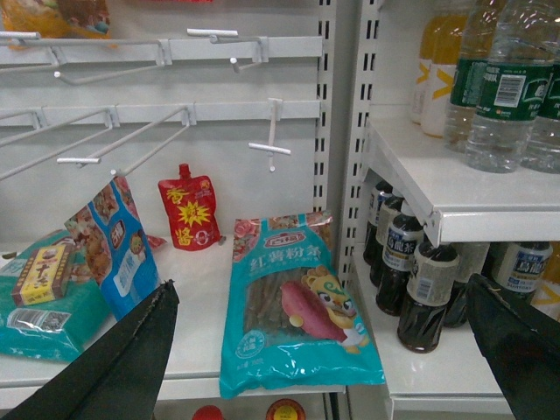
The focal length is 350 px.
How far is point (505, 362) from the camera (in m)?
0.086
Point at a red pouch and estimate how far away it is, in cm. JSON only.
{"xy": [187, 196], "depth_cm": 65.2}
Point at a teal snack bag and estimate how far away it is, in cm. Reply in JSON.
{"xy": [53, 330], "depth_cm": 45.1}
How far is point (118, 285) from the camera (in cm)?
42.4
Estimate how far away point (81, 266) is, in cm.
56.2
